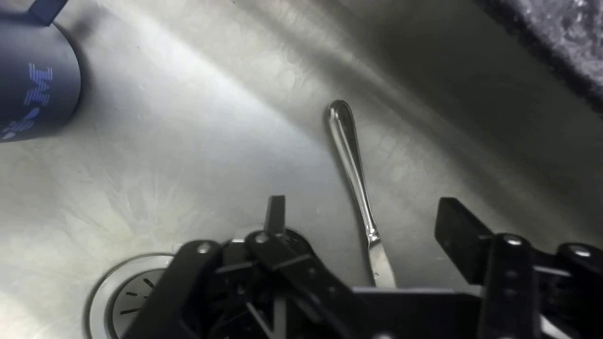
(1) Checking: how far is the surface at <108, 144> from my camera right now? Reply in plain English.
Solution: The surface at <108, 144> lies at roughly 27.4 centimetres from the camera.
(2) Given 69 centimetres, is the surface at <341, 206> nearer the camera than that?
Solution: yes
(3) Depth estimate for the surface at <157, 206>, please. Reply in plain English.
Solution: The z-distance from the camera to the surface at <157, 206> is 28.6 centimetres.
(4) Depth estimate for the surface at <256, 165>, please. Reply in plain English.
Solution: The range from the camera to the surface at <256, 165> is 28.6 centimetres.
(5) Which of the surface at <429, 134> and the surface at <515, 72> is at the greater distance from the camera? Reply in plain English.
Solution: Of the surface at <429, 134> and the surface at <515, 72>, the one farther from the camera is the surface at <429, 134>.
